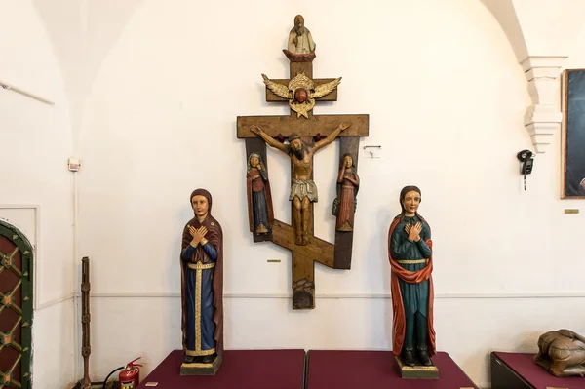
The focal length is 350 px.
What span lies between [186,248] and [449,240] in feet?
6.07

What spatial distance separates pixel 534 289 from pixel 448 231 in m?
0.74

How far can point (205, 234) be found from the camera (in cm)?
217

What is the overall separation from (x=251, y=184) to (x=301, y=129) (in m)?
0.55

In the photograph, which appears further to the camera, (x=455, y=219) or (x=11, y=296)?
(x=455, y=219)

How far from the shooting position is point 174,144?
103 inches

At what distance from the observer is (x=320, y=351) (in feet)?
8.21

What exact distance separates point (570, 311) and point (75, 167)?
12.4 feet

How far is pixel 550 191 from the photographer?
2508 mm

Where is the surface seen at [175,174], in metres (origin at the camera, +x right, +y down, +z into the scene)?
(-0.88, -0.15, 2.62)

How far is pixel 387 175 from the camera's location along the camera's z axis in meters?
2.55

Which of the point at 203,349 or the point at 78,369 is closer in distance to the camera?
the point at 203,349

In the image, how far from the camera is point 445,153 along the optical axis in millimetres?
2535

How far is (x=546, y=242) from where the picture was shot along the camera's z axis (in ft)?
8.22

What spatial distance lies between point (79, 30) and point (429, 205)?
2.88 metres

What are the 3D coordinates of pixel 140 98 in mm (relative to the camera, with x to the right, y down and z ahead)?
(-1155, -728, 2637)

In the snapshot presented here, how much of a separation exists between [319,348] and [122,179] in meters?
1.95

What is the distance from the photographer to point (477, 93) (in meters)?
2.53

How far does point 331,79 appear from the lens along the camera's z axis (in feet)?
8.18

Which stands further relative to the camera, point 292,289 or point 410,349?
point 292,289

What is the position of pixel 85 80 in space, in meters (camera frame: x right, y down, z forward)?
(-1.57, -0.87, 2.63)
